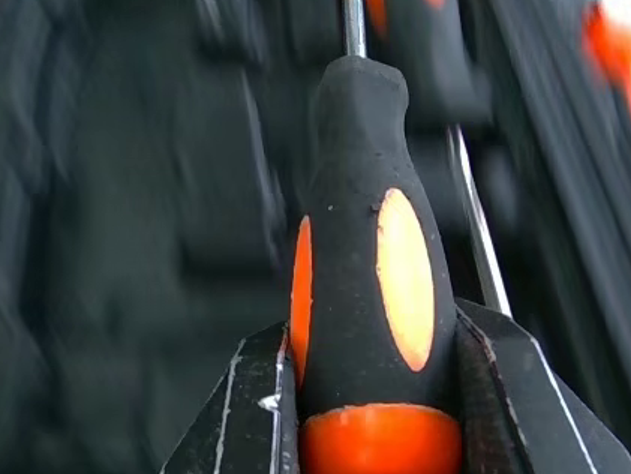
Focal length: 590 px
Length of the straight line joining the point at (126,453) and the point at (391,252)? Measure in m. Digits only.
0.067
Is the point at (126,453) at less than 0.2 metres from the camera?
Yep
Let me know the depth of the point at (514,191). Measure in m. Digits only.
0.140
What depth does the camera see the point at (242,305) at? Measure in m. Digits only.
0.129
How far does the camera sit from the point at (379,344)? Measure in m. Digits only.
0.073
